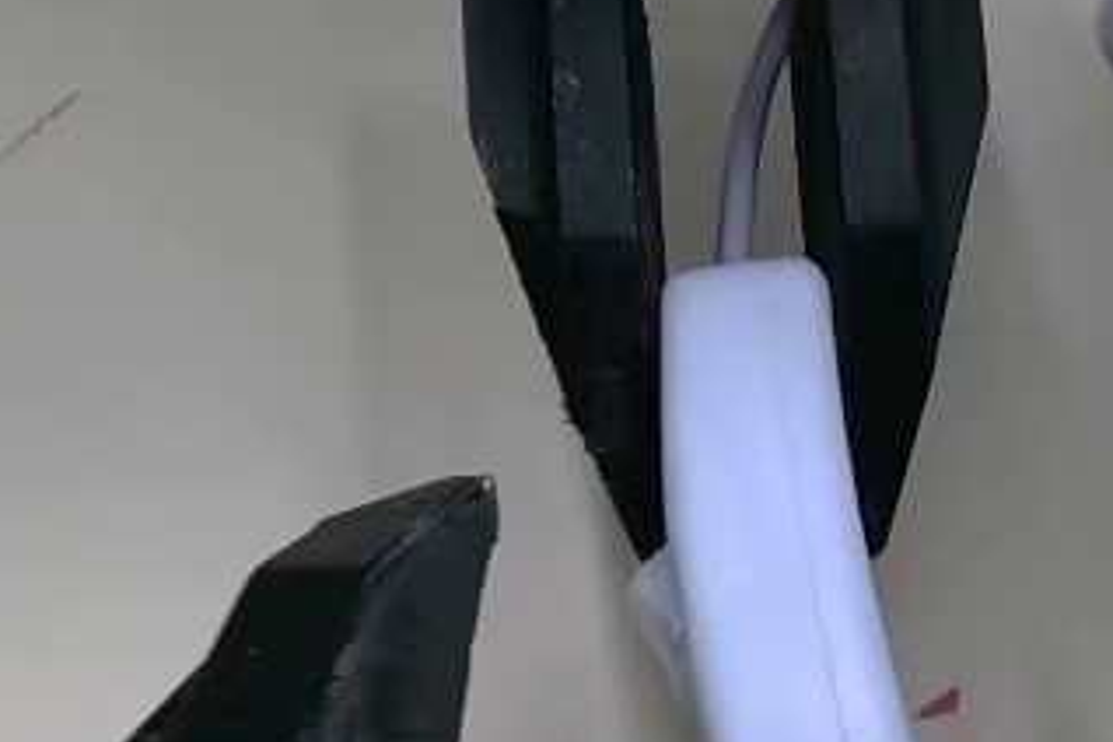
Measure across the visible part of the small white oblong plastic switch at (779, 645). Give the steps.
Real size ≈ 1.3 cm
Edge pixels: (689, 666), (880, 623)
Apparent size = sqrt((880 - 689)^2 + (666 - 623)^2) = 196 px
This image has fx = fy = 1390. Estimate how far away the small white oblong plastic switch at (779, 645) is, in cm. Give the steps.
Depth = focal length * real size / apparent size = 1390 * 1.3 / 196 = 9.2 cm
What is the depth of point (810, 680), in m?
0.089
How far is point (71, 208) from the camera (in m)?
0.202
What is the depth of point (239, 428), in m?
0.189
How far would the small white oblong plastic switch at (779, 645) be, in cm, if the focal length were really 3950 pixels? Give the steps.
Depth = focal length * real size / apparent size = 3950 * 1.3 / 196 = 26.2 cm
